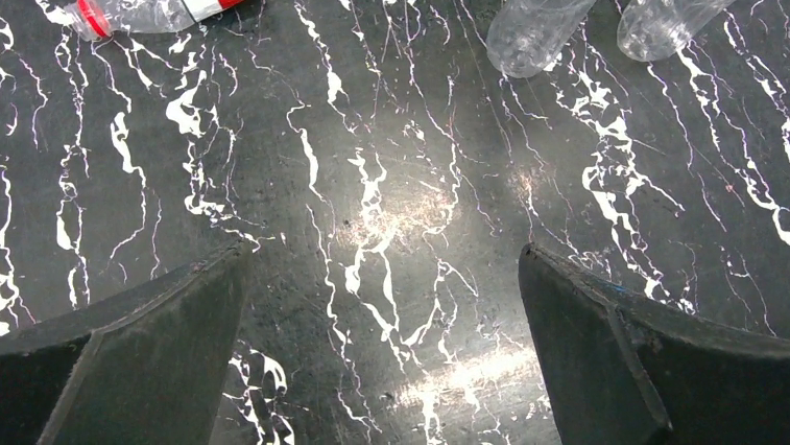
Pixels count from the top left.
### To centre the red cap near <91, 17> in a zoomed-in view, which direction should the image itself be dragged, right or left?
right

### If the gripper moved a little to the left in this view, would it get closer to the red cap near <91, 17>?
yes

